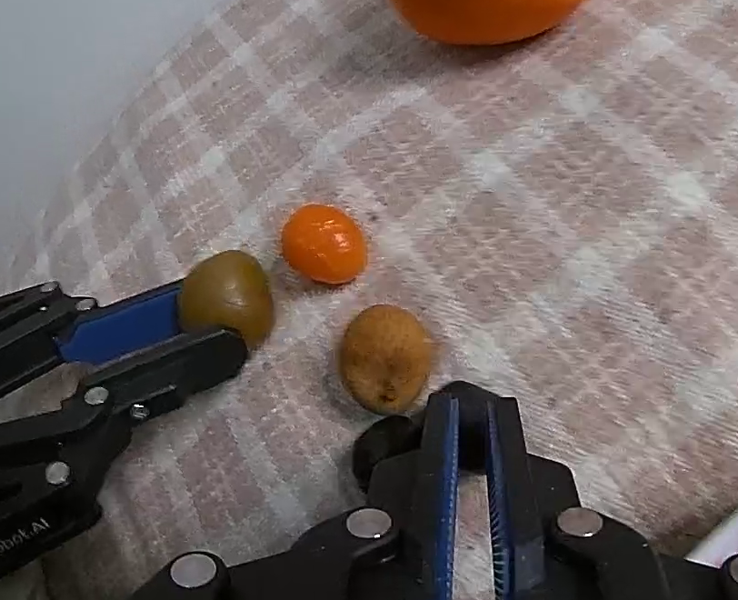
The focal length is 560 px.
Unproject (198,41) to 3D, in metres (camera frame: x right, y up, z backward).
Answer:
(-0.100, 0.140, -0.279)

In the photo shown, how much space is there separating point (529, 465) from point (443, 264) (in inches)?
3.30

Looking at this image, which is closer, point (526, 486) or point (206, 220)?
point (526, 486)

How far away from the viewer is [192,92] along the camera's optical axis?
261mm

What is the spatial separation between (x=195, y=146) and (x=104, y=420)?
0.14m

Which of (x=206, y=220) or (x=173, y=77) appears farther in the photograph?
(x=173, y=77)

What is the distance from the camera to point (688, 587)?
2.51 inches

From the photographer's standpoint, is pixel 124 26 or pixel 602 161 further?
pixel 124 26

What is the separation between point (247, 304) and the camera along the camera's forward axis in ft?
0.57

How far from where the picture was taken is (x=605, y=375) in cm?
13.9

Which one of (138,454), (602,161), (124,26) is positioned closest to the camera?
(602,161)

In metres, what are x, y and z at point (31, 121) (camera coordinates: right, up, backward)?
(-0.208, 0.101, -0.280)

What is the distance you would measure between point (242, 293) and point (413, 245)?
0.185ft

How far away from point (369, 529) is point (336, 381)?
0.10 m

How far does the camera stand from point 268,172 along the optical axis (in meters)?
0.22

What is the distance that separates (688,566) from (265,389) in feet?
0.47

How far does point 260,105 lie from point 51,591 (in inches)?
9.62

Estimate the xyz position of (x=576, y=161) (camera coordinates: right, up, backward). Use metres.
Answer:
(0.063, 0.043, -0.160)

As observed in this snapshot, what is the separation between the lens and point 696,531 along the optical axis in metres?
0.12

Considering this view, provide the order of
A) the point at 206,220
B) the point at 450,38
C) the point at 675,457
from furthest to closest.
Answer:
the point at 206,220
the point at 450,38
the point at 675,457

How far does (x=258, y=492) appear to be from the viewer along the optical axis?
17.4cm

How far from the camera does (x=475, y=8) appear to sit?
0.531ft

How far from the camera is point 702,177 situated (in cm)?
14.0
